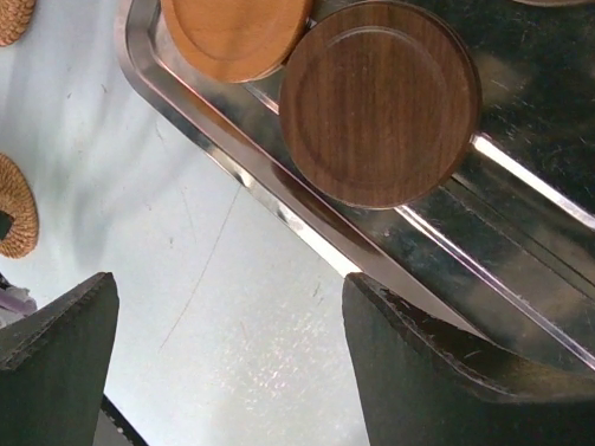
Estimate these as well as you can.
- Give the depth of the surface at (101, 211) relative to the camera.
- roughly 14.0 inches
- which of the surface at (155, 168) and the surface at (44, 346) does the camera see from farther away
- the surface at (155, 168)
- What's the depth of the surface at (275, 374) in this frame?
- roughly 12.4 inches
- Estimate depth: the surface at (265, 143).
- roughly 10.7 inches
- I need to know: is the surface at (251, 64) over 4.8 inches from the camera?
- yep
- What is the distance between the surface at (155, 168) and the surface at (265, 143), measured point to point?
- roughly 3.4 inches
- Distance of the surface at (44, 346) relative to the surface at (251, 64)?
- roughly 7.7 inches
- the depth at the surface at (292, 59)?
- roughly 9.5 inches
